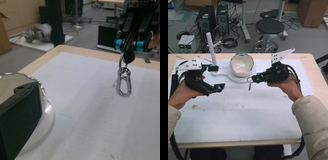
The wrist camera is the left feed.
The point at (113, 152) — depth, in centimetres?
28.2
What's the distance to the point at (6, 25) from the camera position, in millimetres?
2589
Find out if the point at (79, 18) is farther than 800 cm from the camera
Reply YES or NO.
NO
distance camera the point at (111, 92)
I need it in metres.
0.428
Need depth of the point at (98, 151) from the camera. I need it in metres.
0.286
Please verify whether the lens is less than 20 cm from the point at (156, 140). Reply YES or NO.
NO
